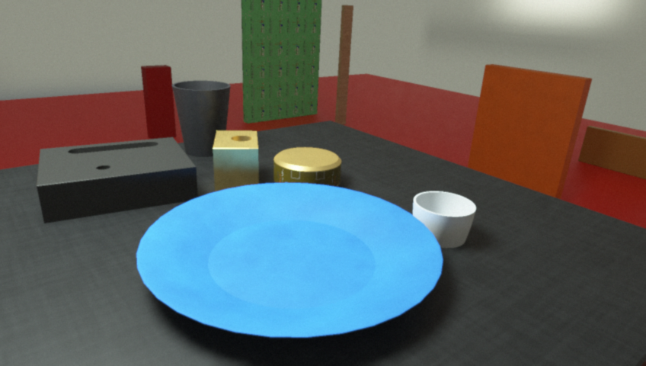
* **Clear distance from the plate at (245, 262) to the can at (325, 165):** 2 cm
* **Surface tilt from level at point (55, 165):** 0°
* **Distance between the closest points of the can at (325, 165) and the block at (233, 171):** 2 cm
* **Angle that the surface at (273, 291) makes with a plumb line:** 90°
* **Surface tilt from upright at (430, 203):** 6°
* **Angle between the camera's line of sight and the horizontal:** 22°
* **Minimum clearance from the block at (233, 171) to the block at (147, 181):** 2 cm
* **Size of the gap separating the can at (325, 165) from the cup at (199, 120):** 12 cm
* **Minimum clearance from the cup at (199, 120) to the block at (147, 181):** 4 cm
